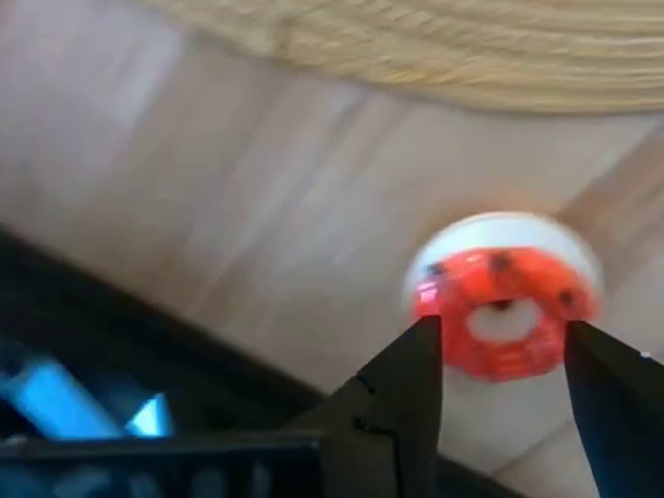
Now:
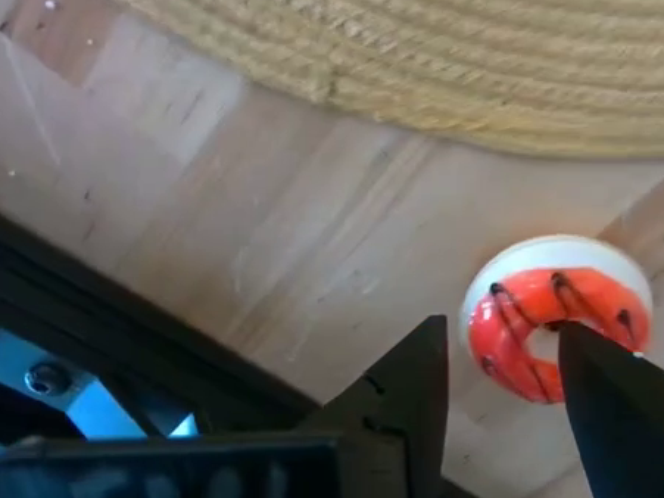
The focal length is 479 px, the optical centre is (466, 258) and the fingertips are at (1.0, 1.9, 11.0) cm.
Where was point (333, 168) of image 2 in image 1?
[288, 129]
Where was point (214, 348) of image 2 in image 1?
[178, 327]
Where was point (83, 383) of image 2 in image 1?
[35, 367]
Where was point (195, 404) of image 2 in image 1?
[162, 386]
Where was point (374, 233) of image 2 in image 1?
[337, 199]
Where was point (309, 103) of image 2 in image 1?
[257, 57]
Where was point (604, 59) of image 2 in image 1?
[581, 2]
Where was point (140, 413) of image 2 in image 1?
[101, 397]
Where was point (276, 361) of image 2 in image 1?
[245, 338]
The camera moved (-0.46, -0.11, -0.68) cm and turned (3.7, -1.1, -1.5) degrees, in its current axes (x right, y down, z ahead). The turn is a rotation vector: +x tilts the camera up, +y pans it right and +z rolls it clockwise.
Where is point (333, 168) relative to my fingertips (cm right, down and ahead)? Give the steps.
In image 1: (288, 129)
Lens distortion: small
Corrected for the turn = (288, 129) rotated by (-3.7, 1.1, 1.5) degrees = (304, 158)
Shift in x = 304 - 333 = -29 px
Pixels from centre = 304 - 466 = -162 px
Depth = (focal length * move right - pixels from centre * move ahead) / shift = (479 * (-0.46) - (-162) * (-0.68)) / (-29) = (-220.34 - 110.16) / (-29) = -330.5 / (-29) = 11.4 cm
Right of the camera = (x - centre x) * depth / focal length = (333 - 466) * 11.4 / 479 = -3.2 cm
Down from the camera = (y - centre y) * depth / focal length = (168 - 258) * 11.4 / 479 = -2.1 cm
Offset = (right, down, depth) - fingertips = (-3.2, -2.1, 11.4) - (1.0, 1.9, 11.0) = (-4.2, -4.0, 0.4) cm
Between the fingers? no
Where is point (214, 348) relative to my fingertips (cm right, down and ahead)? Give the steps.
In image 1: (178, 327)
Lens distortion: small
Corrected for the turn = (178, 327) rotated by (-3.7, 1.1, 1.5) degrees = (185, 350)
Shift in x = 185 - 214 = -29 px
Pixels from centre = 185 - 466 = -281 px
Depth = (focal length * move right - pixels from centre * move ahead) / shift = (479 * (-0.46) - (-281) * (-0.68)) / (-29) = (-220.34 - 191.08) / (-29) = -411.42 / (-29) = 14.2 cm
Right of the camera = (x - centre x) * depth / focal length = (214 - 466) * 14.2 / 479 = -7.5 cm
Down from the camera = (y - centre y) * depth / focal length = (348 - 258) * 14.2 / 479 = 2.7 cm
Offset = (right, down, depth) - fingertips = (-7.5, 2.7, 14.2) - (1.0, 1.9, 11.0) = (-8.5, 0.8, 3.2) cm
Between the fingers? no
